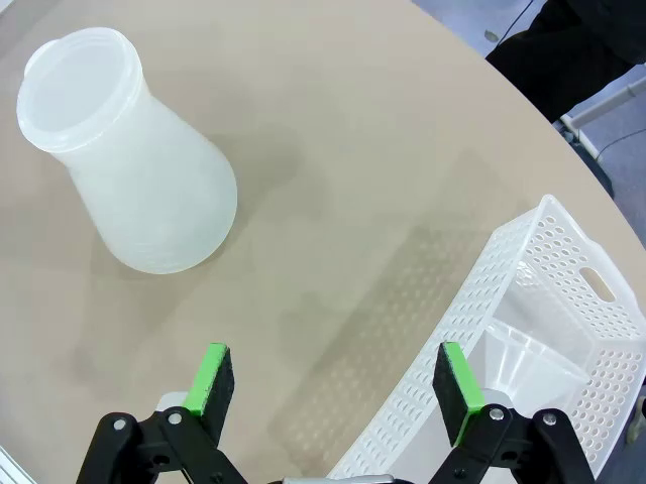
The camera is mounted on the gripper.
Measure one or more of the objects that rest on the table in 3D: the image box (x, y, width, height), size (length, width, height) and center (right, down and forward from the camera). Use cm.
- translucent white plastic jar: [17, 28, 220, 245]; [7.6, 7.5, 16.8]; [-8.7, -2.7, 17.4] cm

